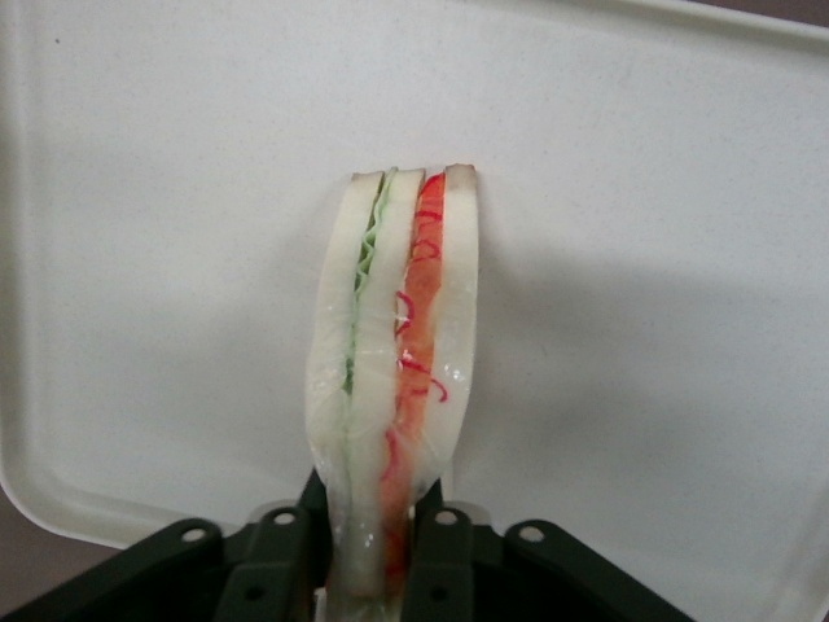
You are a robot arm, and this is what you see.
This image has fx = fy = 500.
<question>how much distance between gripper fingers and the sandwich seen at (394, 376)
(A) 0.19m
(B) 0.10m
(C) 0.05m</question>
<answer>(C)</answer>
